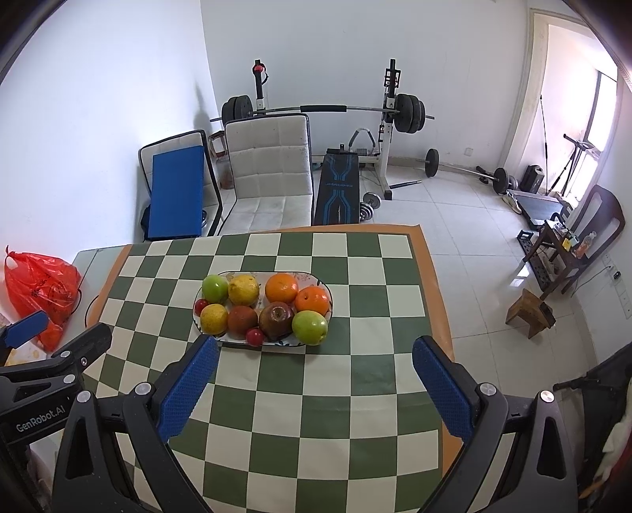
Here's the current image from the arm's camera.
| deeper object, pixel <498, 212> vs pixel <376, 462> | pixel <498, 212> |
| camera depth of pixel <463, 352> | 108 cm |
| depth to pixel <518, 215> | 179 cm |
| pixel <286, 282> z-depth | 45 cm |
| measured depth of pixel <214, 449> | 30 cm |
